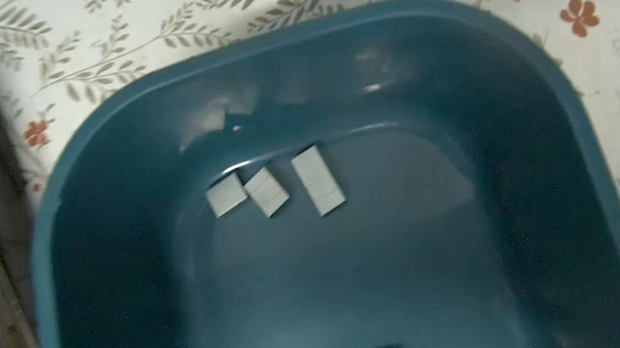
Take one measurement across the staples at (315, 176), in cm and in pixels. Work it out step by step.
Real span: about 2.7 cm
Endpoints: (302, 152), (334, 209)
Span in the image = sqrt((334 - 302)^2 + (209 - 152)^2) = 65 px
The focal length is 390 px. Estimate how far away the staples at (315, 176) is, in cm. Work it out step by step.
Depth = focal length * real span / span in the image = 390 * 2.7 / 65 = 16.2 cm
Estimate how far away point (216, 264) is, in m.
0.173
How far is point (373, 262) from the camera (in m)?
0.168
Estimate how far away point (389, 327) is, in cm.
16.4
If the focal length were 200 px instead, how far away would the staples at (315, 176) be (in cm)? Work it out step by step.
Depth = focal length * real span / span in the image = 200 * 2.7 / 65 = 8.3 cm
